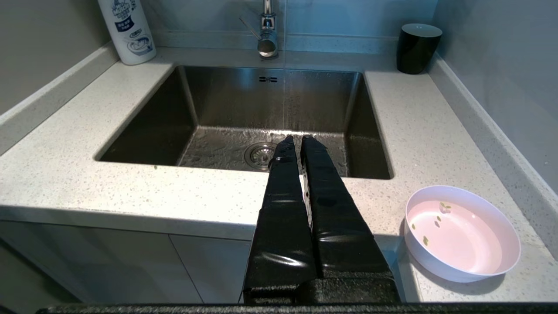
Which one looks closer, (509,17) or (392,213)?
(392,213)

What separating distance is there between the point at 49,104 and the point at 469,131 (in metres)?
0.81

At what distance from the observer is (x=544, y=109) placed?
0.38 meters

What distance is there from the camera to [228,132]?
2.835 feet

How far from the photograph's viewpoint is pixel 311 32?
774 mm

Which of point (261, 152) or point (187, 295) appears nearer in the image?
point (187, 295)

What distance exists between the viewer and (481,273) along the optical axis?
0.30 metres

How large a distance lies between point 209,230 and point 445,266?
28.7cm

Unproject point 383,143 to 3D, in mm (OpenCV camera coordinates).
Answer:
(188, -30, 510)

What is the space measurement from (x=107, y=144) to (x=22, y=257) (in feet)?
1.20

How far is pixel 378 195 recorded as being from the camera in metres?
0.41

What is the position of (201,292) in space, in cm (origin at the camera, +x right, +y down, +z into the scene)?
(-16.7, 28.3, 60.3)

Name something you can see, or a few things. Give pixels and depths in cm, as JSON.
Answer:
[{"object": "bowl", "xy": [461, 233], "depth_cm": 34.9}]

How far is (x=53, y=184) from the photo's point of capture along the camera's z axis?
0.43m

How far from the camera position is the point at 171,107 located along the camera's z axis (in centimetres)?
72.9

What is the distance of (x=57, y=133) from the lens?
1.713 ft

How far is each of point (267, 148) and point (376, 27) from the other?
441mm
